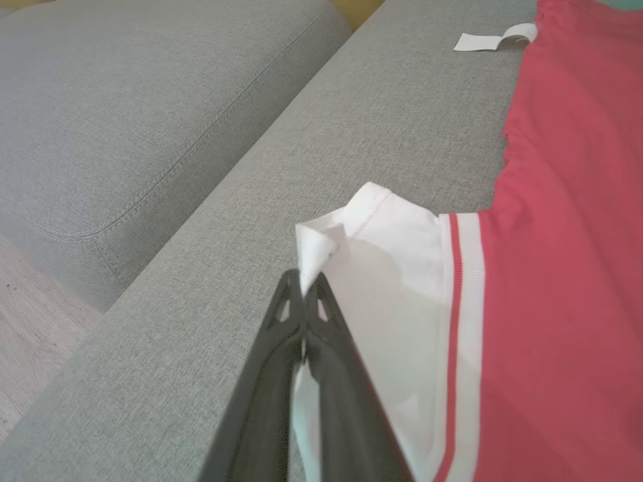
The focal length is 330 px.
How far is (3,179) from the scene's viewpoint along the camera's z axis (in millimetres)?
380

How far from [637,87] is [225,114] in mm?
362

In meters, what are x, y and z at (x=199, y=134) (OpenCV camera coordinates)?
(-0.138, -0.121, 0.365)

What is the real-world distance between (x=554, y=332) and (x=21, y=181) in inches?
20.53

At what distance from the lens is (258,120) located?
0.408m

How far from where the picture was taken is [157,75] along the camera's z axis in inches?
15.99

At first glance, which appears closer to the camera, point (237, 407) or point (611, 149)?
point (237, 407)

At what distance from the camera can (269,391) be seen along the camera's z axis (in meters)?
0.064

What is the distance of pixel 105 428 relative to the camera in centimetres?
16.1

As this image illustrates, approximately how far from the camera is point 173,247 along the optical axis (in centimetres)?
24.4

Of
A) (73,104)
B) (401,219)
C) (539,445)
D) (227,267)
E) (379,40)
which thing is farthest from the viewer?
(73,104)

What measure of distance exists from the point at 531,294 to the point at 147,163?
0.354 metres

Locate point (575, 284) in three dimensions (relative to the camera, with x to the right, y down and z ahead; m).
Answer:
(0.108, 0.019, 0.141)

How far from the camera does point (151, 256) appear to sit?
334mm

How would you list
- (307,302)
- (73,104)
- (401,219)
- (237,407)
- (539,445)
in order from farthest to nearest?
(73,104)
(401,219)
(539,445)
(307,302)
(237,407)

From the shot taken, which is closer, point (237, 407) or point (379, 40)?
point (237, 407)

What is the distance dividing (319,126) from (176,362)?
204 millimetres

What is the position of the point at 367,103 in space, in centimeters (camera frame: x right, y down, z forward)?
(3.6, -11.0, 26.8)

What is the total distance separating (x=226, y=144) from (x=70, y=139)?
0.606 ft

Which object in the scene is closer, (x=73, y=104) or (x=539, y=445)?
(x=539, y=445)

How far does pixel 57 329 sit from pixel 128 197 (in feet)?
1.790

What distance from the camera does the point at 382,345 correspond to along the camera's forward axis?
14.9cm

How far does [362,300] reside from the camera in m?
0.160
